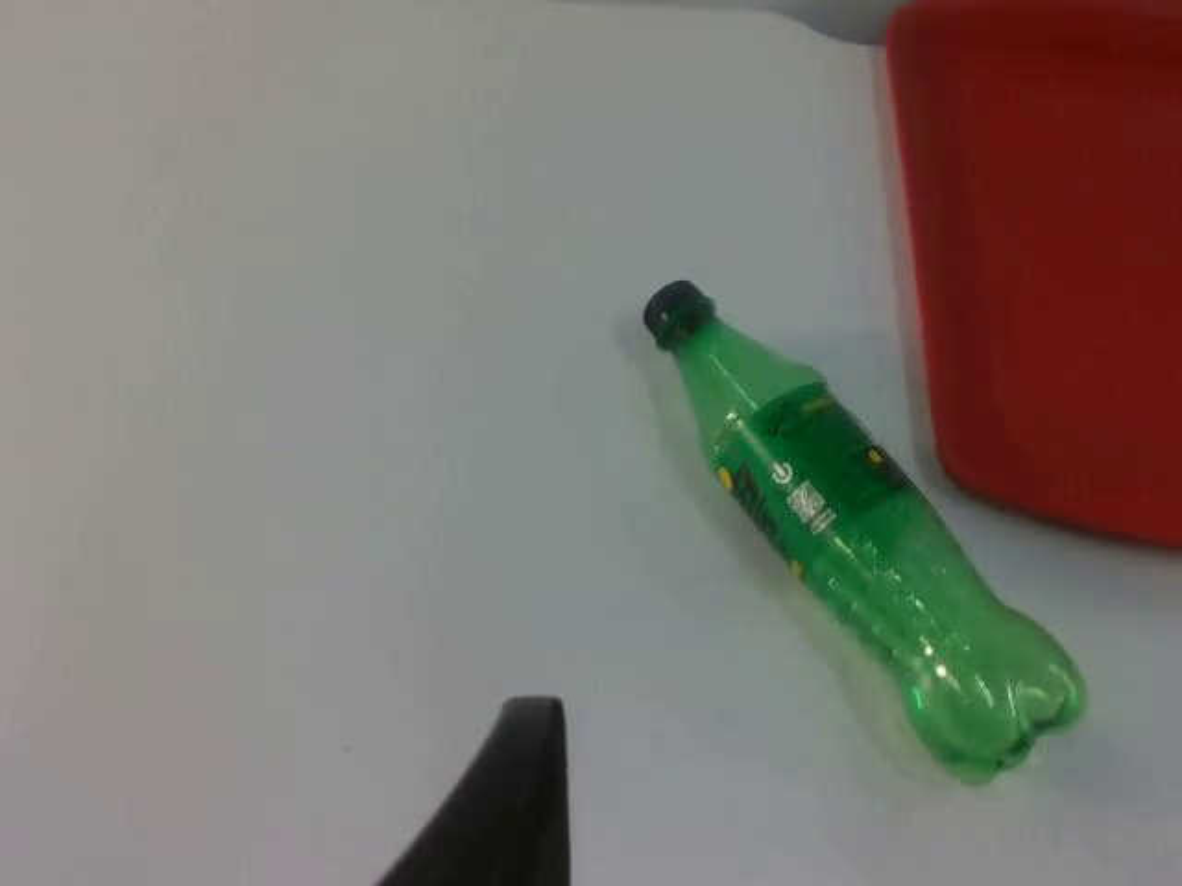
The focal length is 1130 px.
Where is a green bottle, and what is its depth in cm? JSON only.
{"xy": [987, 682], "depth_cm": 40.3}
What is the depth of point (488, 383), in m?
0.506
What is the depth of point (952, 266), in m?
0.564
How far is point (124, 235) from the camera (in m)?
0.533
